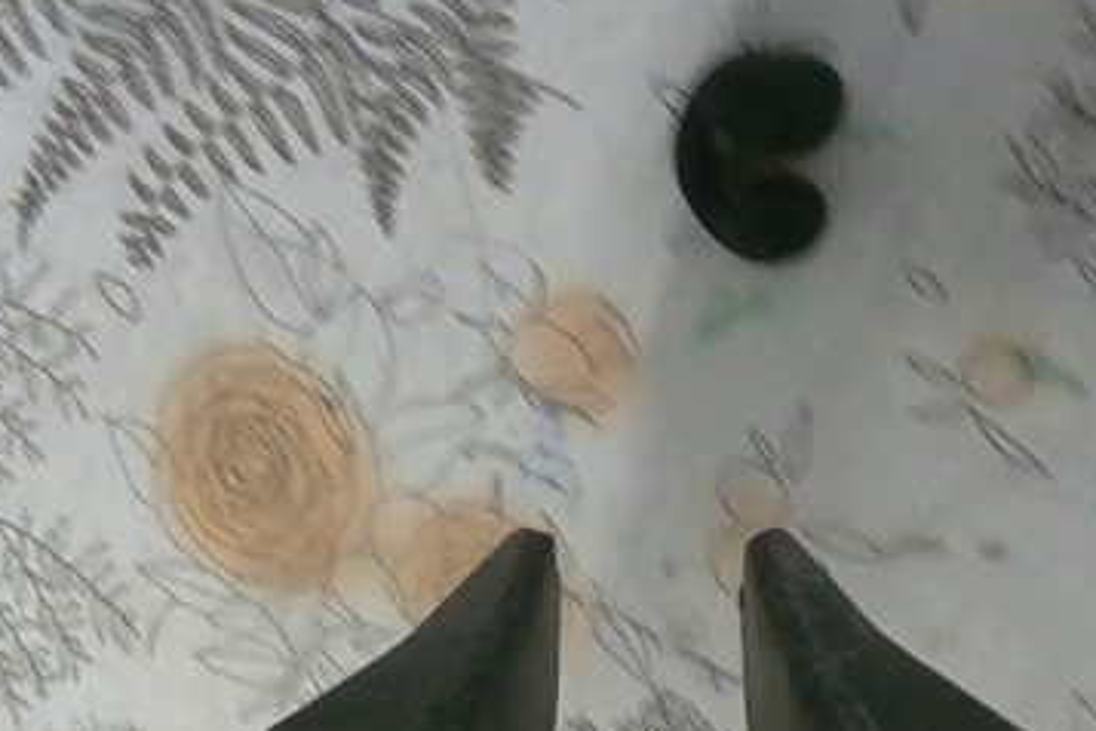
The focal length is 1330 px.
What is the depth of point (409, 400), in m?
0.197
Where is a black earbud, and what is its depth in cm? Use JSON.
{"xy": [762, 105], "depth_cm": 16.1}
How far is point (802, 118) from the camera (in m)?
0.159
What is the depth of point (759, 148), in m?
0.161
